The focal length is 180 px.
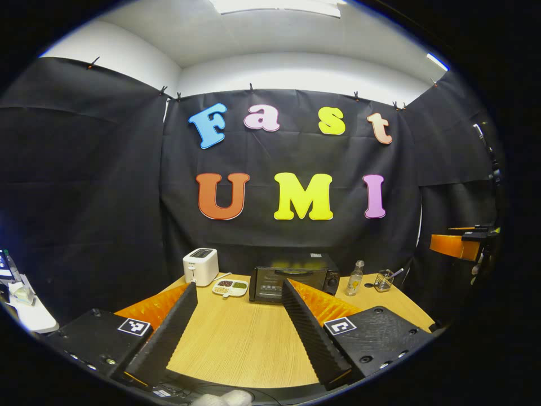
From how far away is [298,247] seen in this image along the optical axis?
38.26 inches

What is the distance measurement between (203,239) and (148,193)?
44.4 centimetres

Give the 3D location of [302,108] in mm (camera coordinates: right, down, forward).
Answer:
(241, -708, 1039)

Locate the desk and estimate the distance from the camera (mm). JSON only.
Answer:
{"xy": [243, 343], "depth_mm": 368}

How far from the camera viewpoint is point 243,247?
970mm

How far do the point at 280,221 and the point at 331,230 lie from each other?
11.70 inches

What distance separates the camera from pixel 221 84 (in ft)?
3.575

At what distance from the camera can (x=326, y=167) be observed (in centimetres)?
103.7

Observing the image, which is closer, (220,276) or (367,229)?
(220,276)

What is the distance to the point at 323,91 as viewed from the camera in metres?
1.058

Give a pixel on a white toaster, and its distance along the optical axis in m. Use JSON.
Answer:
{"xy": [201, 266], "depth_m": 0.701}

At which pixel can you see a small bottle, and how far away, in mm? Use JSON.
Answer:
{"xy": [355, 278], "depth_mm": 643}

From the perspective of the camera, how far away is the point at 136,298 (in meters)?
0.680

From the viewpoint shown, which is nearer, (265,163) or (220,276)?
(220,276)

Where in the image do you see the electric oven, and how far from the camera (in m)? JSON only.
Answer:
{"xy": [295, 274], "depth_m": 0.595}

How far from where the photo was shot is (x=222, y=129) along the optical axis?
1043mm

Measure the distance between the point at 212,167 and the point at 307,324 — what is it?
3.475 feet

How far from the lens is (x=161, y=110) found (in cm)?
88.3

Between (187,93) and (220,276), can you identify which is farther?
(187,93)

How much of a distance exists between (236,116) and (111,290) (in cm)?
141.0

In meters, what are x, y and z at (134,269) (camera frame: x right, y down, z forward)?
(-0.727, 0.421, 0.710)

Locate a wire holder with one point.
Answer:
(383, 279)
